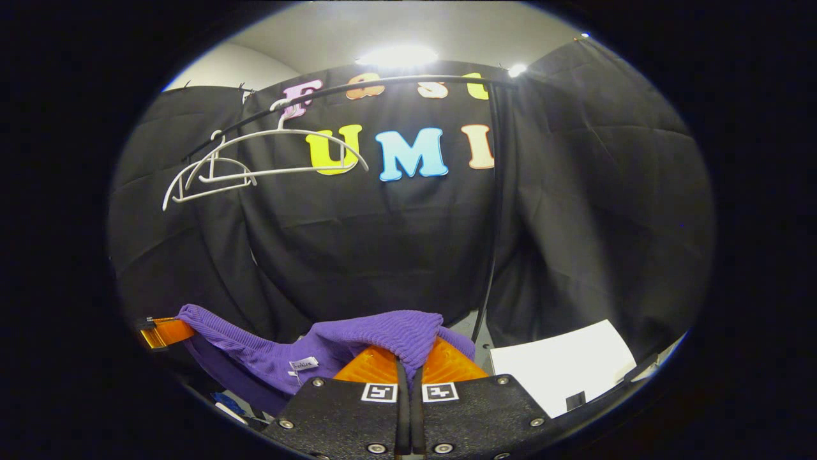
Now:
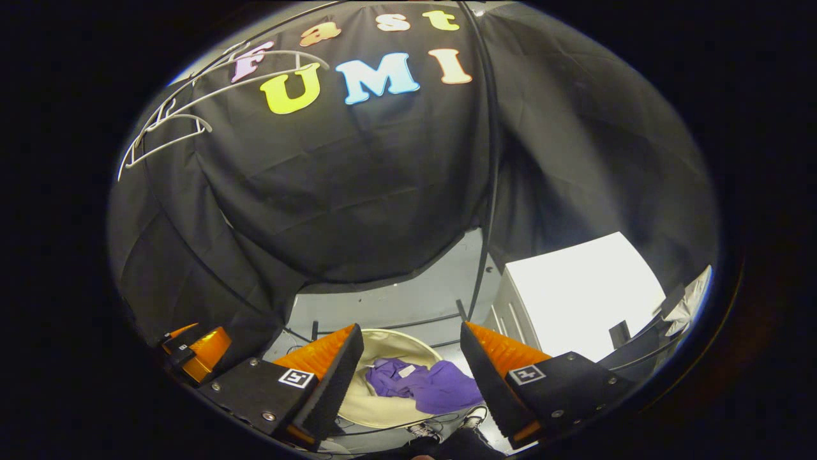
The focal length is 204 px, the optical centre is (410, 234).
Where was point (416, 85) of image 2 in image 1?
[445, 169]
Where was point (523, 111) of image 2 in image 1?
[538, 203]
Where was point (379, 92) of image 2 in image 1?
[411, 172]
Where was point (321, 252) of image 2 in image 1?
[332, 309]
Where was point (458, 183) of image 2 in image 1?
[470, 268]
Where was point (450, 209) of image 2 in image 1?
[458, 290]
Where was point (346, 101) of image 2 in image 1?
[380, 177]
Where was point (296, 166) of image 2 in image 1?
[327, 230]
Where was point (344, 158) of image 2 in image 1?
[372, 232]
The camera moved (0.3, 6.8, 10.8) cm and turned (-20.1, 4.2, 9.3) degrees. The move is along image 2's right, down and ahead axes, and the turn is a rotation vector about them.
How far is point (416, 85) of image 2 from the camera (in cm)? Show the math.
Match in image 1: (445, 169)
Lens distortion: too large to triangulate
Estimated depth: about 67.7 cm
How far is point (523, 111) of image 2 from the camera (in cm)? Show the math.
Match in image 1: (538, 203)
Lens distortion: too large to triangulate
Estimated depth: about 61.2 cm
